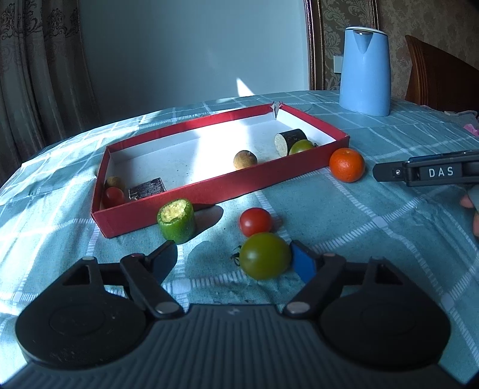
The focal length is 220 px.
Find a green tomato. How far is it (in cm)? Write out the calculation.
Location: (265, 255)
Edge pixels: (247, 274), (282, 239)
Size in the image = √((282 - 247)² + (274 - 239)²) = 49 px
Physical size ≈ 3.3 cm
Depth = focal length · physical size / size in the image = 220 · 3.3 / 49 = 14.8 cm
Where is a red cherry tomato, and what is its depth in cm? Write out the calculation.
Location: (255, 220)
Edge pixels: (239, 225), (271, 217)
Size in the image = √((271 - 239)² + (225 - 217)²) = 33 px
Physical size ≈ 2.7 cm
Depth = focal length · physical size / size in the image = 220 · 2.7 / 33 = 18.0 cm
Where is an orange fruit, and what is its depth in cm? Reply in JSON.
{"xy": [346, 162], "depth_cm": 22.8}
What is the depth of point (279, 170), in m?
0.237
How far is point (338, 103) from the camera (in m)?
0.559
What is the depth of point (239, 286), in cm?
14.7
